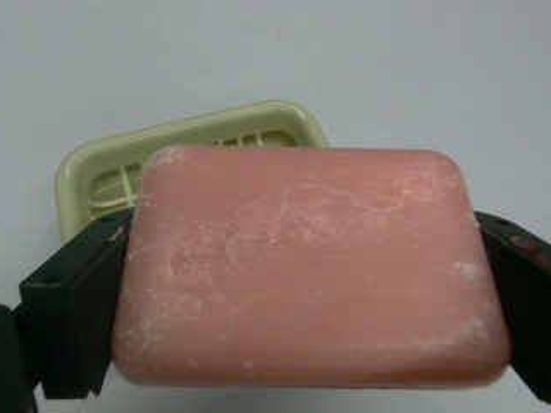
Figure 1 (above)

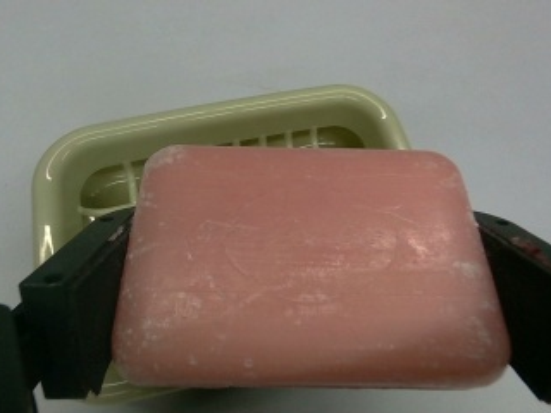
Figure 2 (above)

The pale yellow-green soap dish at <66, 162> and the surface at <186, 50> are 0.087 m apart.
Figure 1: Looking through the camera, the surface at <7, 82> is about 0.215 m away.
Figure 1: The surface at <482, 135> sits 0.230 m from the camera.
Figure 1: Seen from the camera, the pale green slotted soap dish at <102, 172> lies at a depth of 0.170 m.
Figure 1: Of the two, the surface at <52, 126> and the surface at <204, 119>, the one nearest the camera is the surface at <204, 119>.
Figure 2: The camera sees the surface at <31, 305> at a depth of 0.061 m.
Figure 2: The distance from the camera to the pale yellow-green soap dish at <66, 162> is 0.115 m.
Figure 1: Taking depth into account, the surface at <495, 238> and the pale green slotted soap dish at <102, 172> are 0.157 m apart.
